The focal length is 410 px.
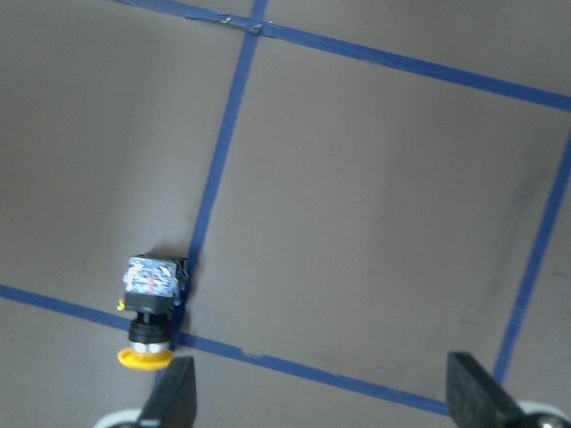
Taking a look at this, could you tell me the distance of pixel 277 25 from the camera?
30.0 centimetres

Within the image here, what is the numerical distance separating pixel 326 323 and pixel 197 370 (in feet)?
0.345

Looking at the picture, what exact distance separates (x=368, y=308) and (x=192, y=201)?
15.4 centimetres

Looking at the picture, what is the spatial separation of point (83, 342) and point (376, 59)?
12.10 inches

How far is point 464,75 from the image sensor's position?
296 mm

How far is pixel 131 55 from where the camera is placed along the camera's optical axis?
0.305m

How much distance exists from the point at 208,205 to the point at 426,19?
8.16 inches

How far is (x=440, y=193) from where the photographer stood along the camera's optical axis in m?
0.301

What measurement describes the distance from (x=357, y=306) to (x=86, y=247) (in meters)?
0.209

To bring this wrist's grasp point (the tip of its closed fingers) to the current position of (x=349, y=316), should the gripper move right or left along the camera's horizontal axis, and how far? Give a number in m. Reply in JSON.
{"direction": "right", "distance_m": 0.035}

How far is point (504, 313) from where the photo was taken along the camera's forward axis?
0.997ft

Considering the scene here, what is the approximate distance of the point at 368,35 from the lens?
0.975ft

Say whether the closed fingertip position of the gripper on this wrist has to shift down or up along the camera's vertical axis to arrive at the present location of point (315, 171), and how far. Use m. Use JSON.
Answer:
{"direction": "up", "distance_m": 0.090}

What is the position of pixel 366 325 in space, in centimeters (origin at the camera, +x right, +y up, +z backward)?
(5.9, -8.3, -30.9)

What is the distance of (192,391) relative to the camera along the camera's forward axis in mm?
143

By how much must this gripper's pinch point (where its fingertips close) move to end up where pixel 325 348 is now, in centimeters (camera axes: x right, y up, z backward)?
(1.7, -4.2, -15.1)

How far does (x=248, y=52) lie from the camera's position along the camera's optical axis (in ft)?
0.989

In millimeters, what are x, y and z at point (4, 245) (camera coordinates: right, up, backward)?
(-217, -23, -318)

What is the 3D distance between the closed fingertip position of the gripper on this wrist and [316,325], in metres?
0.153

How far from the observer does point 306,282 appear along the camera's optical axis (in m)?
0.309

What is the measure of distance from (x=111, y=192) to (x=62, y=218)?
44 mm

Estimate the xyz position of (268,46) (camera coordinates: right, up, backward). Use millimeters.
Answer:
(-13, 123, -301)
